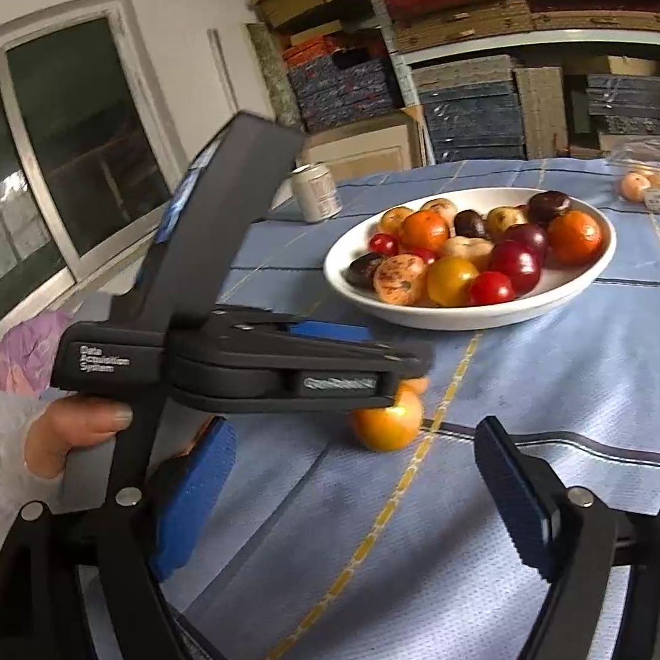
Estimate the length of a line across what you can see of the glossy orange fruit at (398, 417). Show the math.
Real size ≈ 3.7 cm
Edge pixels: (359, 440), (422, 404)
Size in pixels = sqrt((422 - 359)^2 + (440 - 404)^2) = 73 px
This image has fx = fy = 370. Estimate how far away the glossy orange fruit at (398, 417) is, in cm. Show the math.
Depth = focal length * real size / size in pixels = 370 * 3.7 / 73 = 18.8 cm
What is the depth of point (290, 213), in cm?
65.0
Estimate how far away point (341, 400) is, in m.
0.13
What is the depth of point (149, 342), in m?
0.10
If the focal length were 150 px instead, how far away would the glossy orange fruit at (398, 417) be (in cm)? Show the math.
Depth = focal length * real size / size in pixels = 150 * 3.7 / 73 = 7.6 cm
